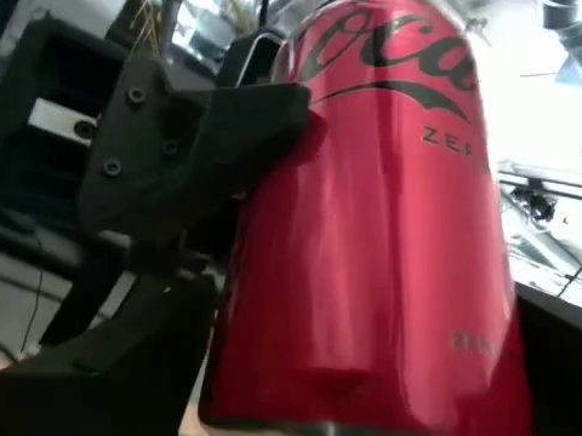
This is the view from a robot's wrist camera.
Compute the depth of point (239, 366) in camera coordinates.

7.6 cm.

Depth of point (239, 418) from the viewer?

7.2 cm.

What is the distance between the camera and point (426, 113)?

8.6 cm.

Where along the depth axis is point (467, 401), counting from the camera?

6.4 cm.

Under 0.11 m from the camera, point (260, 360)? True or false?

True.

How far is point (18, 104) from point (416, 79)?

12.6 cm.

